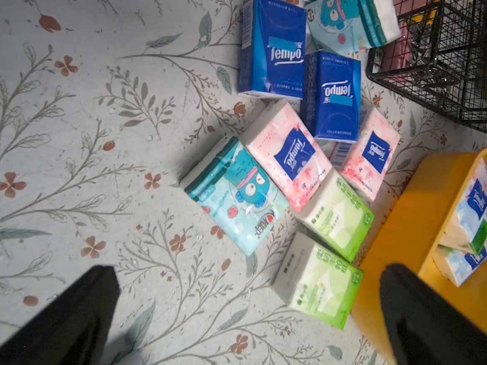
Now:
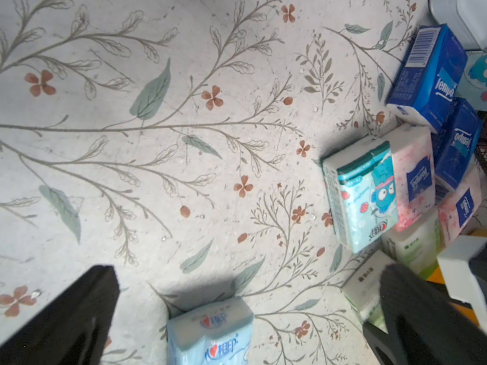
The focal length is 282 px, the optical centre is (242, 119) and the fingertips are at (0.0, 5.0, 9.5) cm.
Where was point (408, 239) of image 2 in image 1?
[312, 213]
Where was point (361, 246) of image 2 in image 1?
[251, 247]
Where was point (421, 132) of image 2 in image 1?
[279, 106]
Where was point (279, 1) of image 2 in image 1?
[48, 60]
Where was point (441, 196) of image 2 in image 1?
[346, 152]
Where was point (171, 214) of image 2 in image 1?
[14, 310]
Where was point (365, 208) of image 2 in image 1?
[234, 212]
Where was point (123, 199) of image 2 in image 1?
out of view
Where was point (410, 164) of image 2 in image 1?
[275, 144]
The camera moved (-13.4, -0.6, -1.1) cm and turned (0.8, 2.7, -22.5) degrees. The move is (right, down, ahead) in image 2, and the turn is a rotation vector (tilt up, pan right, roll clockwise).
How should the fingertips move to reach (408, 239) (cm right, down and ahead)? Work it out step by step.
In image 1: (312, 213)
Lens distortion: small
With the camera's turn undone = (312, 213) rotated by (-0.8, -2.7, 22.5) degrees = (257, 234)
Shift in x = 257 - 408 = -151 px
Pixels from centre = 257 - 242 = 15 px
Depth = (focal length × move right - pixels from centre × move ahead) / shift = (282 × (-13.4) - 15 × (-1.1)) / (-151) = (-3778.8 - (-16.5)) / (-151) = -3762.3 / (-151) = 24.9 cm
Right of the camera ≈ 14.7 cm
Down from the camera ≈ 10.0 cm
Offset = (right, down, depth) - fingertips = (14.7, 10.0, 24.9) - (0.0, 5.0, 9.5) = (14.7, 5.0, 15.4) cm
Would the fingertips close on that exact spot? no
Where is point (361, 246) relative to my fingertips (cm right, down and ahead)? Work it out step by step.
In image 1: (251, 247)
Lens distortion: small
With the camera's turn undone = (251, 247) rotated by (-0.8, -2.7, 22.5) degrees = (187, 243)
Shift in x = 187 - 361 = -174 px
Pixels from centre = 187 - 242 = -55 px
Depth = (focal length × move right - pixels from centre × move ahead) / shift = (282 × (-13.4) - (-55) × (-1.1)) / (-174) = (-3778.8 - 60.5) / (-174) = -3839.3 / (-174) = 22.1 cm
Right of the camera ≈ 9.3 cm
Down from the camera ≈ 9.3 cm
Offset = (right, down, depth) - fingertips = (9.3, 9.3, 22.1) - (0.0, 5.0, 9.5) = (9.3, 4.3, 12.6) cm
Would the fingertips close on that exact spot? no
